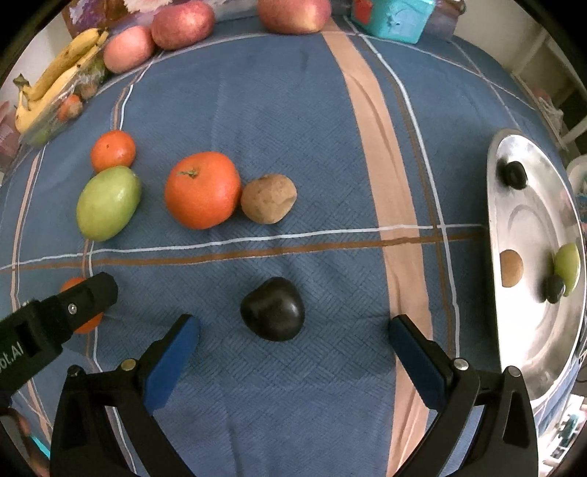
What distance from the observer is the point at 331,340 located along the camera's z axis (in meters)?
0.106

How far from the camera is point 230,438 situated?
96mm

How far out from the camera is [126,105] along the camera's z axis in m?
0.137

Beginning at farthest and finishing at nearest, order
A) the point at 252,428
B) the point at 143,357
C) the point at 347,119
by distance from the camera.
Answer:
1. the point at 347,119
2. the point at 252,428
3. the point at 143,357

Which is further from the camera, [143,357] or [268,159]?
[268,159]

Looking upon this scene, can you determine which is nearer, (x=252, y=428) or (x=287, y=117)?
(x=252, y=428)

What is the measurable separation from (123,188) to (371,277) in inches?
5.71

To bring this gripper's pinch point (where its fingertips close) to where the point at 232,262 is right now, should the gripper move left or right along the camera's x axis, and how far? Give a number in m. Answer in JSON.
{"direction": "left", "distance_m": 0.032}

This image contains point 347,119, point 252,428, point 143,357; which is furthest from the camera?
point 347,119

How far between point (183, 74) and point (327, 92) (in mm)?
133

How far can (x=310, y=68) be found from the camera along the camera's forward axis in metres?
0.133

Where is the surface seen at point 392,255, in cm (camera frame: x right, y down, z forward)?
(5.4, 0.2, 11.3)

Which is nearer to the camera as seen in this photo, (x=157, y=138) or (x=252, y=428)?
(x=252, y=428)

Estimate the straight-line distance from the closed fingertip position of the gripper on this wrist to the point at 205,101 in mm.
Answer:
161

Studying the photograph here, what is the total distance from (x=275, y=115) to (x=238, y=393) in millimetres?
166

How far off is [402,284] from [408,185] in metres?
0.059

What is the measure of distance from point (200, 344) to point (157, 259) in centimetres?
5.4

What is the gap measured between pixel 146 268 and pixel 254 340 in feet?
0.251

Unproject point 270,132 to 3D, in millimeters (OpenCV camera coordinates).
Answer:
(-13, -74, 125)

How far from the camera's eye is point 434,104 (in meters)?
0.129

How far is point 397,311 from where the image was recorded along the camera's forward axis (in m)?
0.108

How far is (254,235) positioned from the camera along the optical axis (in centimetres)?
11.6

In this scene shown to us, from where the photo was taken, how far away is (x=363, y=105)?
0.413 feet

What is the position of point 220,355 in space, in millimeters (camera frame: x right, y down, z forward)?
(-37, 54, 105)

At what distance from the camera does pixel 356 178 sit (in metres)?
0.120

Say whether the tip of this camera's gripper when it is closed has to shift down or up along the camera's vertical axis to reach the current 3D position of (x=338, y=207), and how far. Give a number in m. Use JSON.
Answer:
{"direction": "up", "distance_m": 0.060}

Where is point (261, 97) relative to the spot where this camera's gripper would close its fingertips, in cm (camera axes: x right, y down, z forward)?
(-2.2, -14.4, 0.0)
